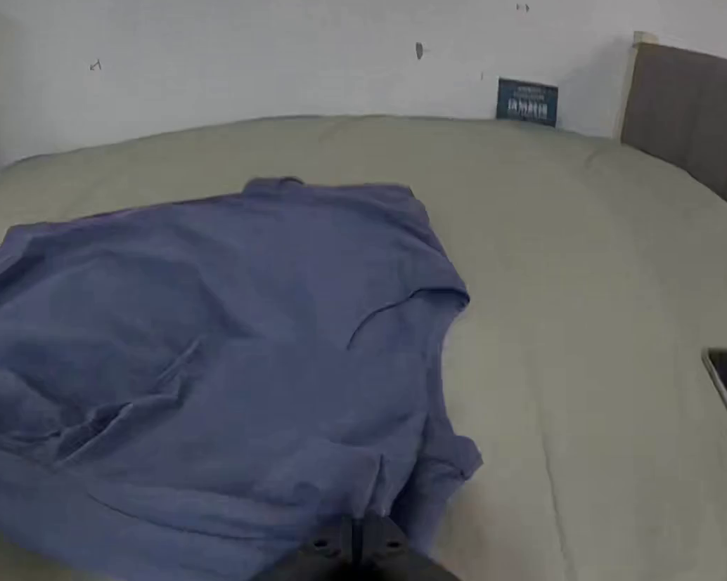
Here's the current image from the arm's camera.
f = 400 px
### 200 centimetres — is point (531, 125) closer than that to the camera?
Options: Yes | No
Yes

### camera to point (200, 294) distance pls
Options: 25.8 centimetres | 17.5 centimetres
25.8 centimetres

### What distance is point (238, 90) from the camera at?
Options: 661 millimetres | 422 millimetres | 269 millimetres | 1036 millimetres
1036 millimetres

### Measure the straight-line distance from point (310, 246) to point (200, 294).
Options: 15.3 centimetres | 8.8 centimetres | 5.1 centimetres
8.8 centimetres

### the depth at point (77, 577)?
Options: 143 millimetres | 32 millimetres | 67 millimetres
143 millimetres

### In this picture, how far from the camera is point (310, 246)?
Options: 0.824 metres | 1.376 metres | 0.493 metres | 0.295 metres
0.295 metres

